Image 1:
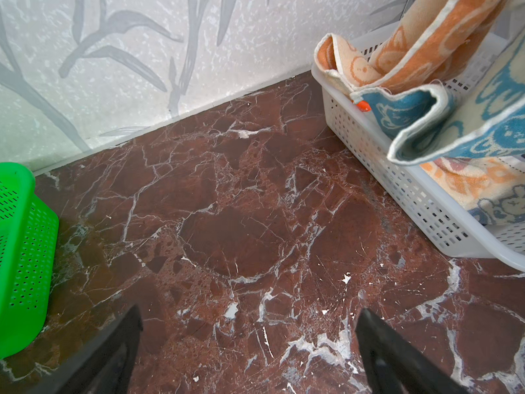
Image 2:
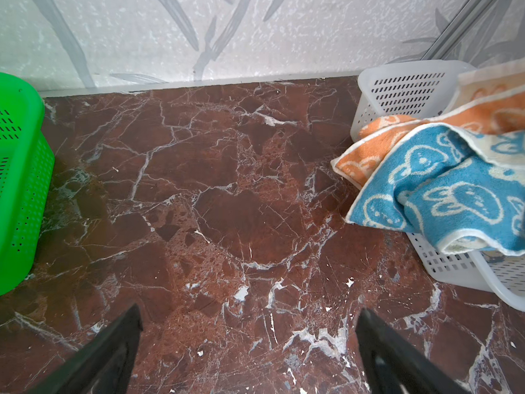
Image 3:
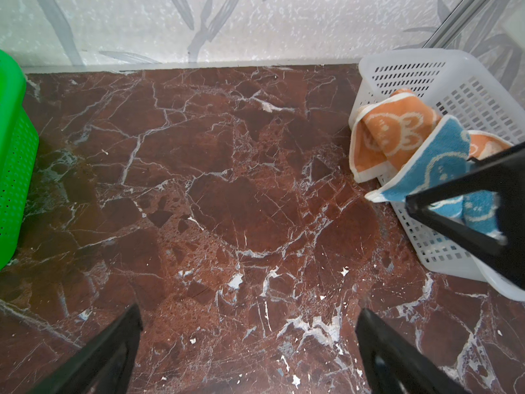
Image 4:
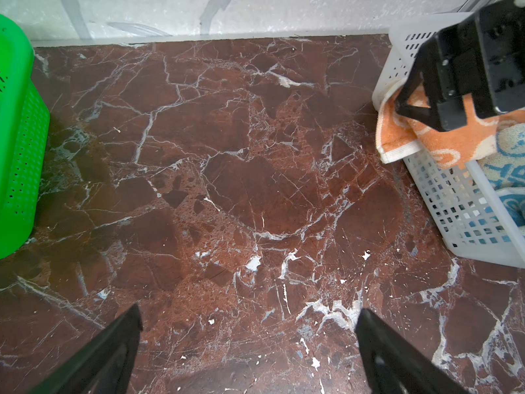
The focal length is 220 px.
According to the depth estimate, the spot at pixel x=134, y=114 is 31.4 cm from the camera.
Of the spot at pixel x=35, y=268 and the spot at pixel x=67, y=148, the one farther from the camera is the spot at pixel x=67, y=148.
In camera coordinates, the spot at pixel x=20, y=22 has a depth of 31.7 cm.
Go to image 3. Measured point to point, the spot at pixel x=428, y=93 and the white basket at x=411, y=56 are 11.8 cm apart.
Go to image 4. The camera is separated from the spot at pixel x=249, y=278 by 27.4 cm.
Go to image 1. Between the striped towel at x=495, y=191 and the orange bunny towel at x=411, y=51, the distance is 20.9 cm.
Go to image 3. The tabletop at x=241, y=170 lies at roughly 35.1 cm from the camera.
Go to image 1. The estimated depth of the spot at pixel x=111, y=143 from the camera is 46.0 cm.
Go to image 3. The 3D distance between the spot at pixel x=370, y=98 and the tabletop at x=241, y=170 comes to 22.5 cm.
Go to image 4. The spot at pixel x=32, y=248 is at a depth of 23.5 cm.
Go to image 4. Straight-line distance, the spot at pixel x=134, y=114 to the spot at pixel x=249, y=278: 27.3 cm.
